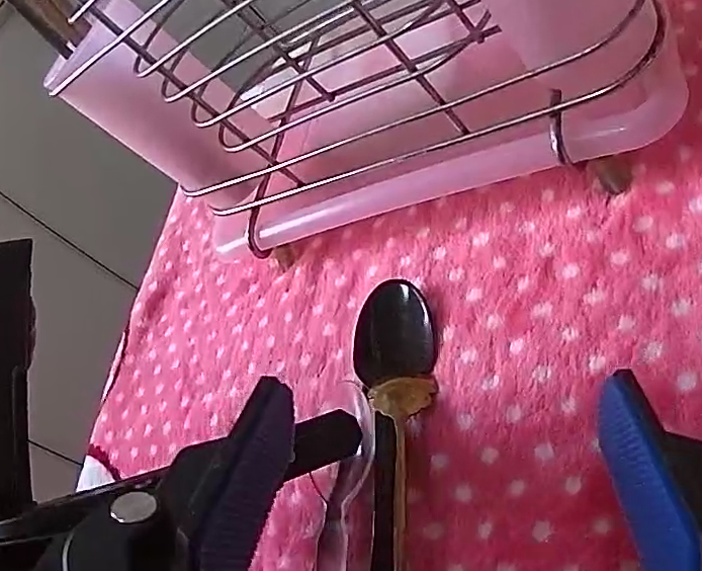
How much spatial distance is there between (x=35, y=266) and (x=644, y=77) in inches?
40.46

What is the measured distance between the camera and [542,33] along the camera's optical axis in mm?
194

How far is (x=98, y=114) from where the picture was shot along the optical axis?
28.6 cm

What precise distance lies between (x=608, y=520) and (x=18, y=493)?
6.90 inches

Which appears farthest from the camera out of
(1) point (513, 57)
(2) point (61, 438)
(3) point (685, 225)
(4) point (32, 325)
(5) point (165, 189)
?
(5) point (165, 189)

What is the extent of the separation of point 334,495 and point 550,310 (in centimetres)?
11.8

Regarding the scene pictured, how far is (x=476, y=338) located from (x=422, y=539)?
0.082 m

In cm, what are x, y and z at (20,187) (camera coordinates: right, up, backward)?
(-59.1, 15.5, -99.0)

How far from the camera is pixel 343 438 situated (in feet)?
0.795

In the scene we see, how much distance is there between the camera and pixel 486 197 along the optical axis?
0.280 metres

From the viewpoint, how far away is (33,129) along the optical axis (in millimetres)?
1034

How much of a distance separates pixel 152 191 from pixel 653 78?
3.883ft

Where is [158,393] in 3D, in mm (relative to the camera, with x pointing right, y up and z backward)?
(-121, -68, -375)

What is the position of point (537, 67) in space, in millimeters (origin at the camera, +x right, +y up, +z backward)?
(67, 79, -211)

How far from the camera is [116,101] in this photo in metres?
0.280

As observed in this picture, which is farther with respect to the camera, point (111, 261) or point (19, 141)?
point (111, 261)

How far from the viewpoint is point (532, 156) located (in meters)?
0.228

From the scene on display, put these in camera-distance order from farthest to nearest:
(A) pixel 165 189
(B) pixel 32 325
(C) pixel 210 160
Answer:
(A) pixel 165 189 → (C) pixel 210 160 → (B) pixel 32 325

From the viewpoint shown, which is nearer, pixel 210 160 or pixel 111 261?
pixel 210 160

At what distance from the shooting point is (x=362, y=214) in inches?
11.23

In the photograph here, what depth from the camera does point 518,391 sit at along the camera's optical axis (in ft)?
0.724

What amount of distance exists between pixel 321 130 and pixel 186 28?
0.900 meters

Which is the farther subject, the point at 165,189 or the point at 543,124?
the point at 165,189
